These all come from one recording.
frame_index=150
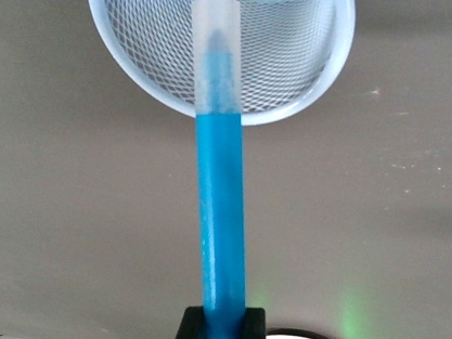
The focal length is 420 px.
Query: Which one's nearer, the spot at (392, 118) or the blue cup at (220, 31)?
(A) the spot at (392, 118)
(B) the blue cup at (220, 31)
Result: B
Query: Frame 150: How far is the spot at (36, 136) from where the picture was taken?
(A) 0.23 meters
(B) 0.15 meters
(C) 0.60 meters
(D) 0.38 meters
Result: D
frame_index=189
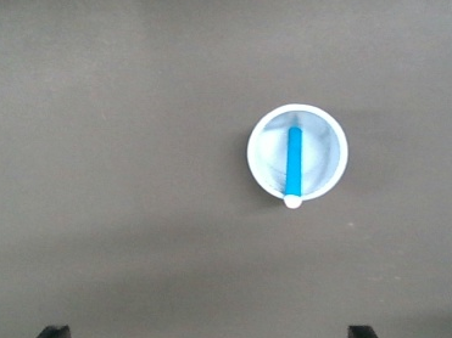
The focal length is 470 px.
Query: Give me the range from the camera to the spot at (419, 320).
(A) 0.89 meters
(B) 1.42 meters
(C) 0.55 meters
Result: C
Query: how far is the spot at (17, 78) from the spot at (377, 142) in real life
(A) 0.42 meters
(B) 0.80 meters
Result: A
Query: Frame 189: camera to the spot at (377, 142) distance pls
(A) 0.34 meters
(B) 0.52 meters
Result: B
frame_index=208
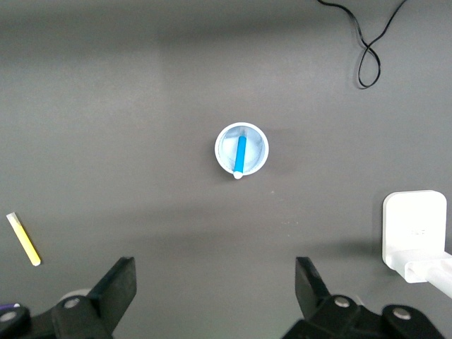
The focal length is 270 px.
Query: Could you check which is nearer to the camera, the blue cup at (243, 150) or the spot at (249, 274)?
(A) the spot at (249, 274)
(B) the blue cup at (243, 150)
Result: B
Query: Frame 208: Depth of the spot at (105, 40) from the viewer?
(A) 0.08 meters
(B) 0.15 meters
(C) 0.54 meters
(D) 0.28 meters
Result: C
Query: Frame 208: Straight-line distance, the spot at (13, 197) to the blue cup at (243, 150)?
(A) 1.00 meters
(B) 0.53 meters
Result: B
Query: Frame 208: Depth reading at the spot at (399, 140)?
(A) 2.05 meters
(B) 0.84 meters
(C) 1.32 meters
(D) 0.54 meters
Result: D
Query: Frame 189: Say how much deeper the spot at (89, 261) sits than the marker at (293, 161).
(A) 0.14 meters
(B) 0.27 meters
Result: A
